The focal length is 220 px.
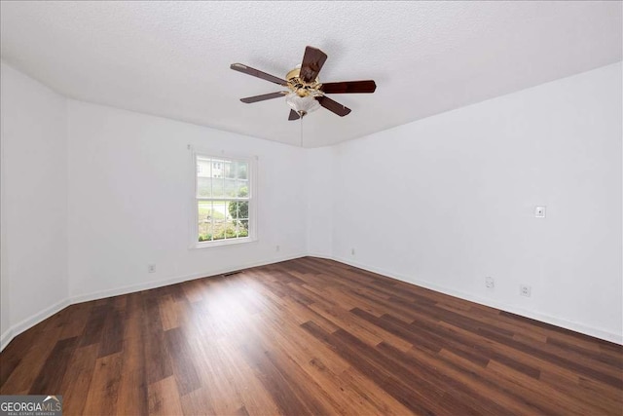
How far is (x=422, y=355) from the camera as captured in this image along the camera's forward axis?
179 centimetres

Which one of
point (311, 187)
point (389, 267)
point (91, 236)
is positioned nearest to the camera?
point (91, 236)

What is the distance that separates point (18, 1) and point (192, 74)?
98 cm

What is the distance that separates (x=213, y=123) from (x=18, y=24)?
194 centimetres

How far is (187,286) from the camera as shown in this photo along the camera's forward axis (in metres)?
3.18

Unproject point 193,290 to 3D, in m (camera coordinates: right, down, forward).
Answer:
(-1.66, 1.16, 3.04)

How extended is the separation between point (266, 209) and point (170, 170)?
1.72m

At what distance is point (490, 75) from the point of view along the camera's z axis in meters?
2.08

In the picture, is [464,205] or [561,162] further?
[464,205]

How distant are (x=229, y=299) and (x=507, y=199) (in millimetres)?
3563

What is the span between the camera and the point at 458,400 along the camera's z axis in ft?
4.50

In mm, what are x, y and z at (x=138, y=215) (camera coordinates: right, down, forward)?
(-2403, 108, 3018)

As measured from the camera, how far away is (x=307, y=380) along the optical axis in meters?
1.52

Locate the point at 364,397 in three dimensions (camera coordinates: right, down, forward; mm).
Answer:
(340, 1218, 1392)

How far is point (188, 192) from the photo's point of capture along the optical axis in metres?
3.40

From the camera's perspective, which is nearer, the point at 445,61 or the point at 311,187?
the point at 445,61

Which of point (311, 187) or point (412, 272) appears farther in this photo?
point (311, 187)

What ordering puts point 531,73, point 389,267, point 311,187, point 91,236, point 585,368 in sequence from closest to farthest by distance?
point 585,368, point 531,73, point 91,236, point 389,267, point 311,187

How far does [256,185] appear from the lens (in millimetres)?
4145

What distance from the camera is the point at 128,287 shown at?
294 cm

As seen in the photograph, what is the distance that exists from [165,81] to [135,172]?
147 centimetres

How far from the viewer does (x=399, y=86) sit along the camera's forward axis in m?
2.26

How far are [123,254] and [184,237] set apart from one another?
0.74 m
